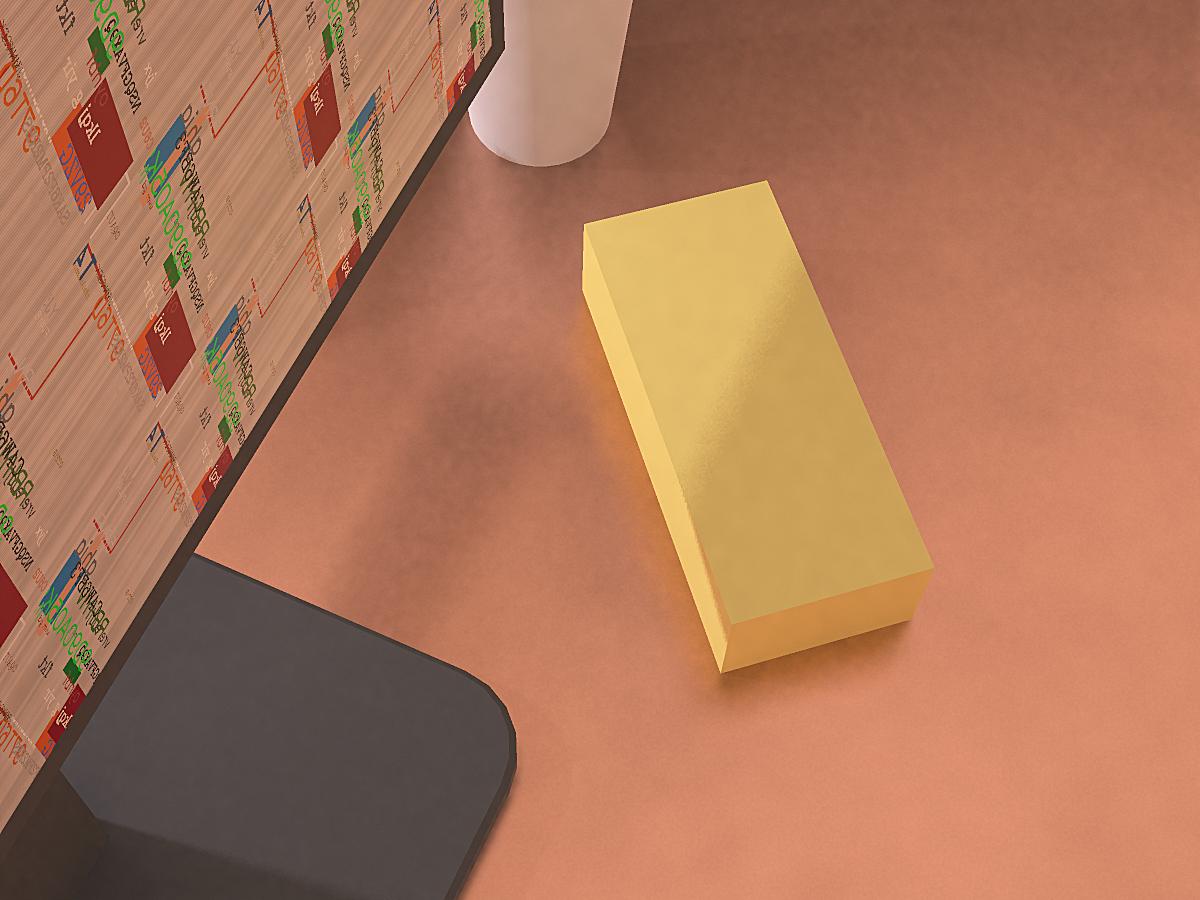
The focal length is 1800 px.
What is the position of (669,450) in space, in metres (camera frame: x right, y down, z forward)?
(0.020, 0.000, 0.510)

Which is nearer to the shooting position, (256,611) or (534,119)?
(256,611)

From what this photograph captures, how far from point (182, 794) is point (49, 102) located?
0.244 meters

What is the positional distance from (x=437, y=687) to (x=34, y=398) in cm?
19.8

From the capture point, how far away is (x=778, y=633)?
502 mm

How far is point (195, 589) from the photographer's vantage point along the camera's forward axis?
51.5 cm

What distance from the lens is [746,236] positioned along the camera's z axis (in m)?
0.546

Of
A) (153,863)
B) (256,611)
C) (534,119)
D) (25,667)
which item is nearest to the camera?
(25,667)

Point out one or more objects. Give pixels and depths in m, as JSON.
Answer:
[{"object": "block", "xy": [751, 427], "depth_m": 0.514}]

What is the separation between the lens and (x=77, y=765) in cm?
48.9

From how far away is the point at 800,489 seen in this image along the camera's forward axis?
0.505 metres

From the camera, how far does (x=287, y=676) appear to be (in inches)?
19.79

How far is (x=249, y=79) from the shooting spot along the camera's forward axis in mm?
362

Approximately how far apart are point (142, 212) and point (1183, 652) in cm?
33.1

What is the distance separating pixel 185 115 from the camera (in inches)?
13.46

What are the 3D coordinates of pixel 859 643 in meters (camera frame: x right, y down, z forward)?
(0.075, 0.056, 0.522)

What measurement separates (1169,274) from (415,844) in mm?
305

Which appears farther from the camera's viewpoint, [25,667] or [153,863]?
[153,863]
